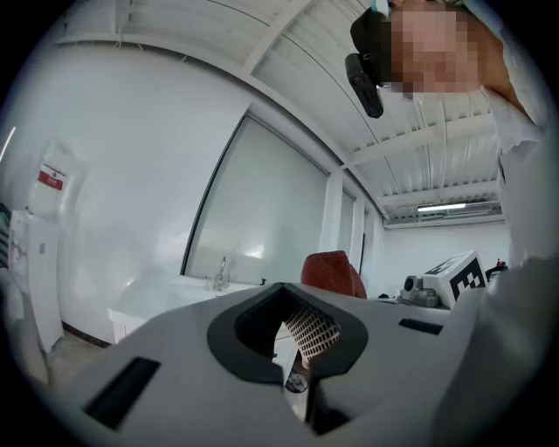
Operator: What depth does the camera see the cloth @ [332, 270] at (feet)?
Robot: 0.5ft
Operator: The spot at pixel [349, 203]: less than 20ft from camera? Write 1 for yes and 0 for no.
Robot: 1
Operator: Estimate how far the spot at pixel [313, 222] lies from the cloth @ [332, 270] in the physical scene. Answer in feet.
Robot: 5.7ft
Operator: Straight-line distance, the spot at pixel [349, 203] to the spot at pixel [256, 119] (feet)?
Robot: 7.9ft
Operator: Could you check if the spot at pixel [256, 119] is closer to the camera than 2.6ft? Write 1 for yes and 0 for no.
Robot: 0
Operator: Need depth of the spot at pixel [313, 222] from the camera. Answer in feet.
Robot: 6.0ft
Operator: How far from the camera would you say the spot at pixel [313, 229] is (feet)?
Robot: 6.0ft
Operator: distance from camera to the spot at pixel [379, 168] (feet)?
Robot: 7.0ft
